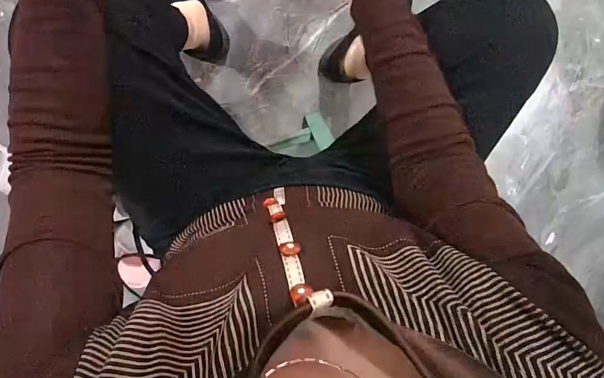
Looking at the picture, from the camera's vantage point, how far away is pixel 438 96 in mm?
354

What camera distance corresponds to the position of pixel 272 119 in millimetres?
841

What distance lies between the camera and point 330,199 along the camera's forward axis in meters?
0.40

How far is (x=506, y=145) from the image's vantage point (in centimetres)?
79.8

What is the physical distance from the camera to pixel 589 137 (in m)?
0.99

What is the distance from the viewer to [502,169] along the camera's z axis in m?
0.82

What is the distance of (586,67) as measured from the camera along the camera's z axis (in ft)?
2.81

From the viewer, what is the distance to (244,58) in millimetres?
754
